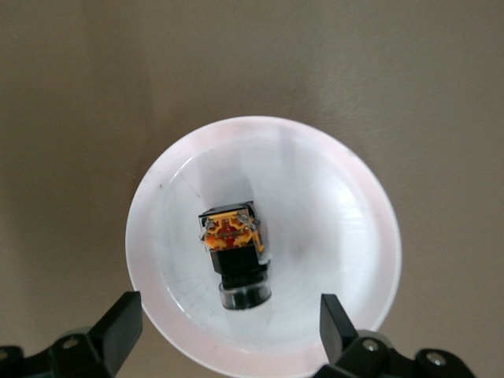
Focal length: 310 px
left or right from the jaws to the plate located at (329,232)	right
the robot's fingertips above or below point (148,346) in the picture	above
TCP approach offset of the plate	2 inches
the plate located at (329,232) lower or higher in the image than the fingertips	higher
